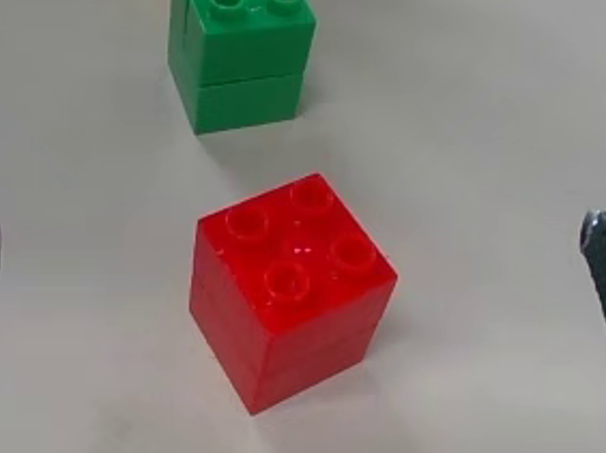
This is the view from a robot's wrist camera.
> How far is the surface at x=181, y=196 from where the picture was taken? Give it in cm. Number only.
23.2
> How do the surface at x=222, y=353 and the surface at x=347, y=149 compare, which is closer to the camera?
surface at x=222, y=353
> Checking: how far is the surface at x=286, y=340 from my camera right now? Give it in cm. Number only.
17.5
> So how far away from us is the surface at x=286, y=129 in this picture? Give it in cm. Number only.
25.1
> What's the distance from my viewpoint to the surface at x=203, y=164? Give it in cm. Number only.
23.9
